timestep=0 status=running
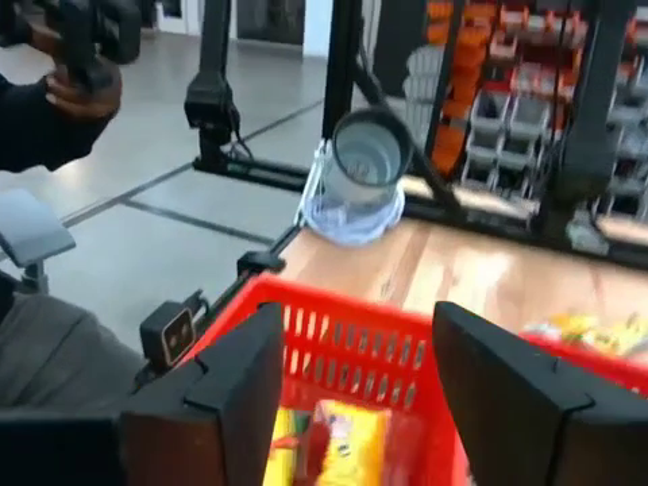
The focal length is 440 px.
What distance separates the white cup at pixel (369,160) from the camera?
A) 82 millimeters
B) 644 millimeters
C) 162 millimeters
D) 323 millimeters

B)

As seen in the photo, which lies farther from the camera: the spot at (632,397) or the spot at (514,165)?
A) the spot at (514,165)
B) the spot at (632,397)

A)

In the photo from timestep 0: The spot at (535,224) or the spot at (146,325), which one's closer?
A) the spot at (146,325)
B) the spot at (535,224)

A)

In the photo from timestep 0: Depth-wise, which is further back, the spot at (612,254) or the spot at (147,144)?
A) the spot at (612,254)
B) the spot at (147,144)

B)

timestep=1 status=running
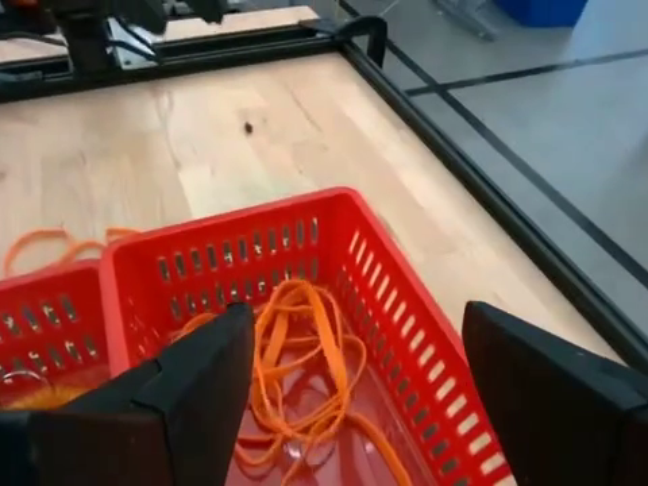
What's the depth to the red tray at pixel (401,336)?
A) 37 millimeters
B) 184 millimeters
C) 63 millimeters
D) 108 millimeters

B)

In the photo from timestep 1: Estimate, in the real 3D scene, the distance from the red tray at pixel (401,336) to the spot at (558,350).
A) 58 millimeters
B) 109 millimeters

B)

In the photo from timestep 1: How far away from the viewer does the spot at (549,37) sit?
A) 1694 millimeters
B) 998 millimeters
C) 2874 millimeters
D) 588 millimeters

C)

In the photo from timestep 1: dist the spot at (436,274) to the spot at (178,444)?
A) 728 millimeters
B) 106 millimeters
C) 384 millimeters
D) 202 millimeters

C)

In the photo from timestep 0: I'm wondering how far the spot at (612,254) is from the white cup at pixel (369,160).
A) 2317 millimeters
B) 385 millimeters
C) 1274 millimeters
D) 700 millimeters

B)

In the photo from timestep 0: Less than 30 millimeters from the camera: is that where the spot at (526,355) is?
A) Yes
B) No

B)

